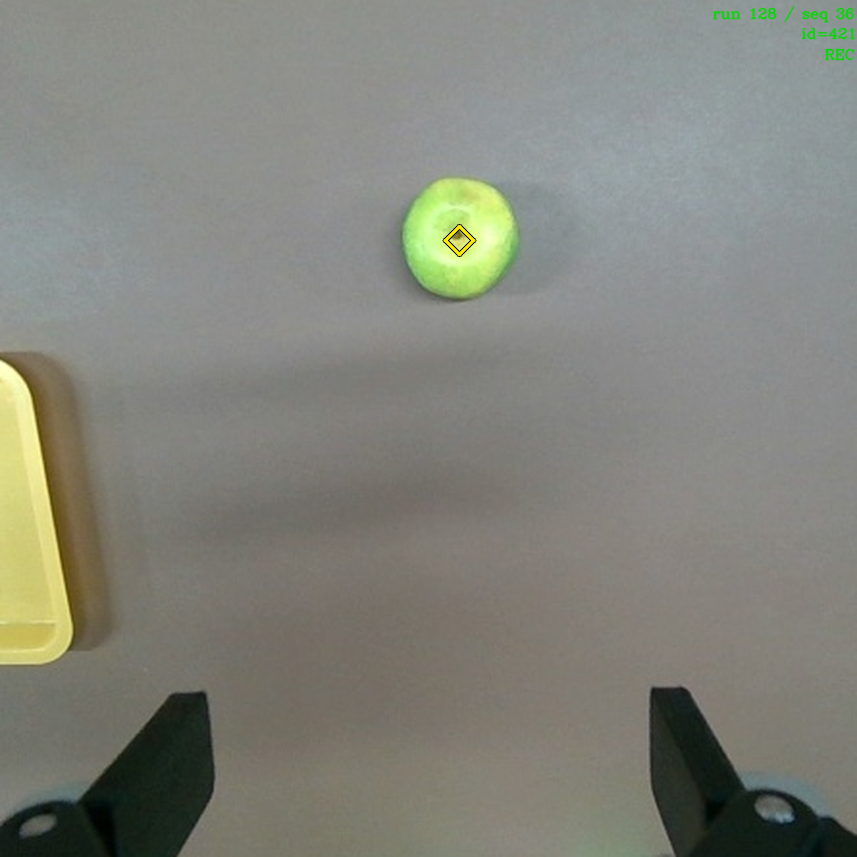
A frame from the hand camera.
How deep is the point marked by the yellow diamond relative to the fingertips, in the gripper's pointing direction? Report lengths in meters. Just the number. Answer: 0.348
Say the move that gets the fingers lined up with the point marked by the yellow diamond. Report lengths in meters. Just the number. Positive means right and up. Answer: [0.000, 0.148]
